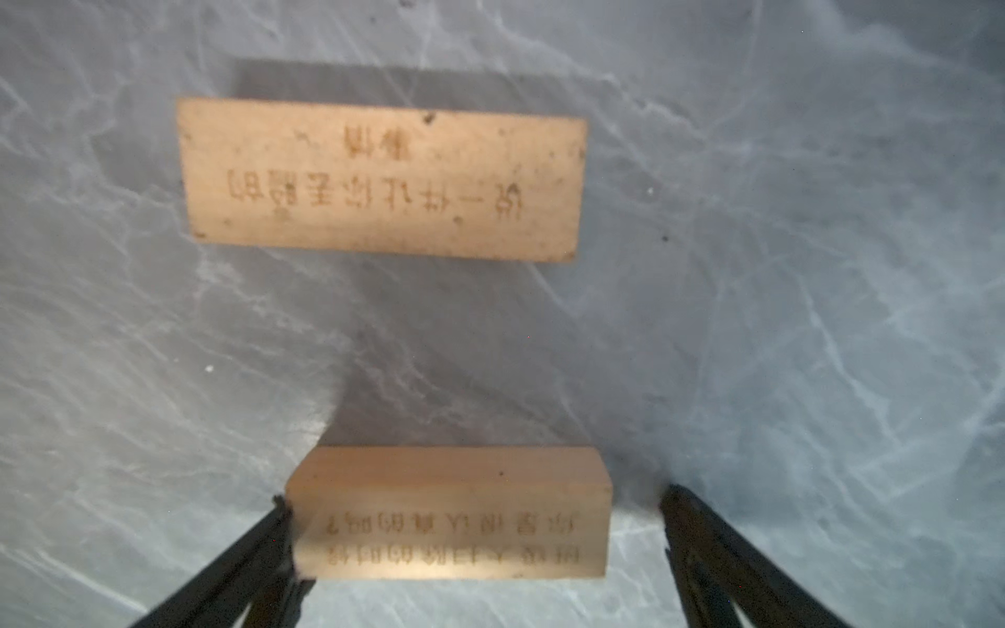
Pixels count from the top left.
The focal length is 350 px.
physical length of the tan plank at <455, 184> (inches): 2.9
